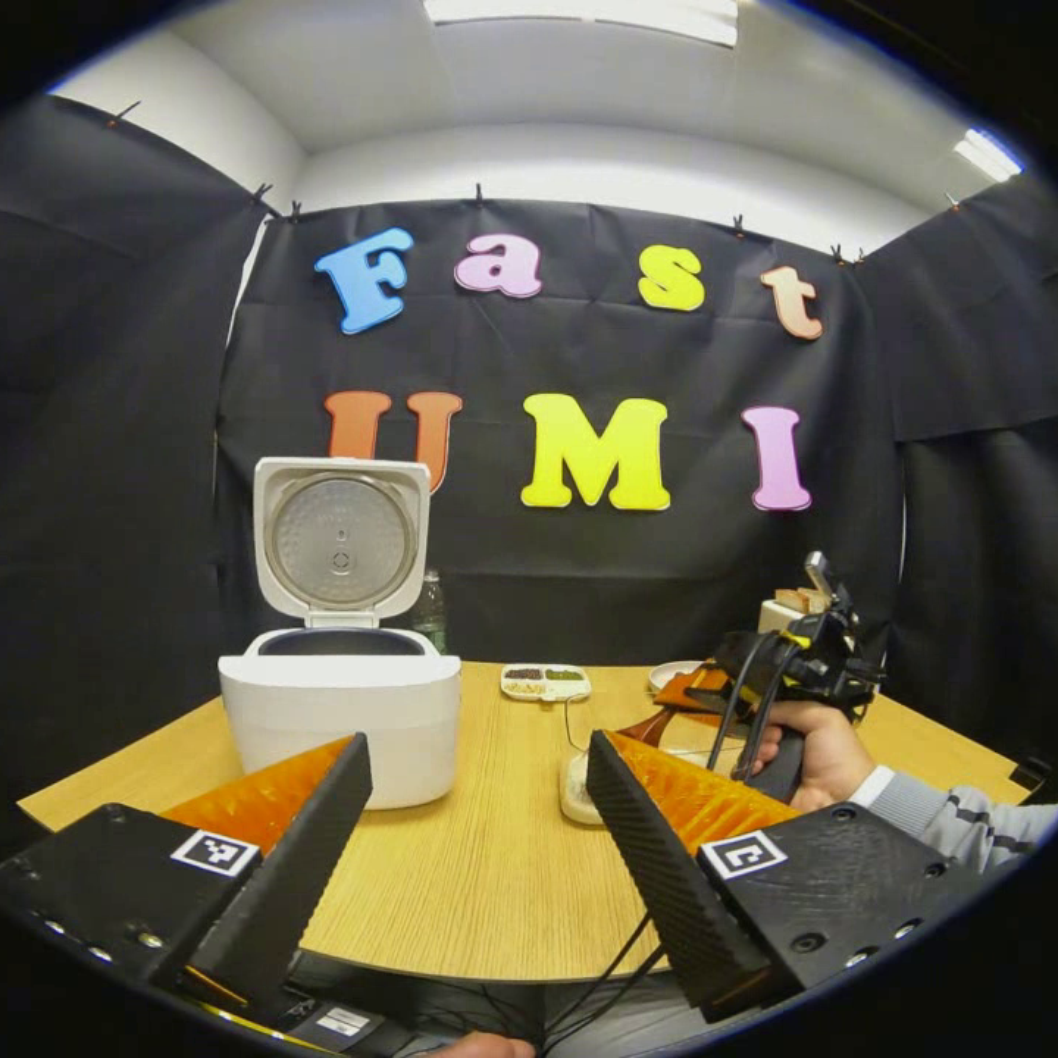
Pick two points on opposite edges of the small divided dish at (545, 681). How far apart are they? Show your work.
Real span ≈ 15.4 cm
Edge pixels: (500, 684), (591, 684)
Span in pixels = 591 - 500 = 91 px
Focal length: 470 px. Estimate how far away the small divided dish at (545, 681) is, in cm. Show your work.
Depth = focal length * real span / span in pixels = 470 * 15.4 / 91 = 79.5 cm
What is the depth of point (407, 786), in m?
0.376
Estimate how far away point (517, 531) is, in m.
1.007
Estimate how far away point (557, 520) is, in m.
1.006
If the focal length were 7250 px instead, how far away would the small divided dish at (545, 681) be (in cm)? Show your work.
Depth = focal length * real span / span in pixels = 7250 * 15.4 / 91 = 1226.9 cm
